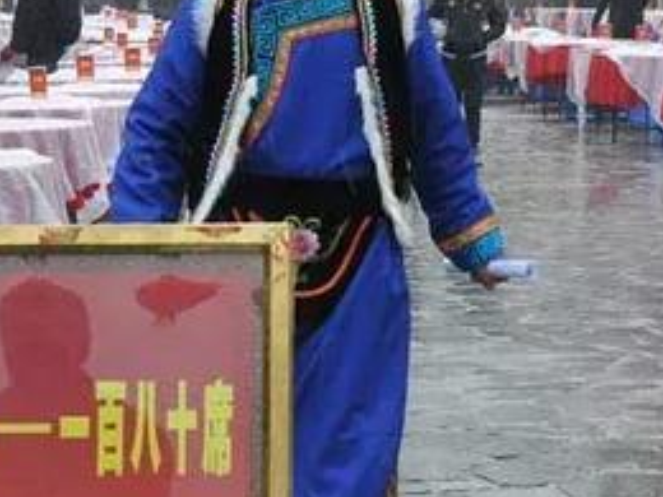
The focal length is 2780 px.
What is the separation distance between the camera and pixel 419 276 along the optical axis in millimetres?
14824

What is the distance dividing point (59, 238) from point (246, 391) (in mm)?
353

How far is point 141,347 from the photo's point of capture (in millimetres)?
4071

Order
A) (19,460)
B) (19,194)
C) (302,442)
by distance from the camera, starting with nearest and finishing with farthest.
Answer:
(19,460) → (302,442) → (19,194)

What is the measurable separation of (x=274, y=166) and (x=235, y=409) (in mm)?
1586

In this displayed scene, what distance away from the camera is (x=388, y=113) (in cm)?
563

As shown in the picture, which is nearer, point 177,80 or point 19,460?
point 19,460

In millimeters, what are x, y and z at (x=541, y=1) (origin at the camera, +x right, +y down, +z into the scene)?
(4868, -5722, 64134)

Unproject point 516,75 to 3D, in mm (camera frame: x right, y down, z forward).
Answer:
(2179, -2043, 32690)

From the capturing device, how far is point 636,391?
10.7m

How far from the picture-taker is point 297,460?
5420 mm

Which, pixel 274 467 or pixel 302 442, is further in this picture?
pixel 302 442

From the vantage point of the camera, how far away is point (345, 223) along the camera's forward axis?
560cm

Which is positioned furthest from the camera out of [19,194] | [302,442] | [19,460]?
[19,194]

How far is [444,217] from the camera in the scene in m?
5.84

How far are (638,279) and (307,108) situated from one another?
906cm

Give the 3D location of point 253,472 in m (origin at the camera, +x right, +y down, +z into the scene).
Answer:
(-0.11, 0.33, 4.06)

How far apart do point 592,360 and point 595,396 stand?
0.98 metres

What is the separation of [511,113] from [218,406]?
90.7 feet

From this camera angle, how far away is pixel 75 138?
13.6 meters

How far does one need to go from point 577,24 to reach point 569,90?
531 inches

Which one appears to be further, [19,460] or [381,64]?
[381,64]

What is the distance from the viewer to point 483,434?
9.71 m
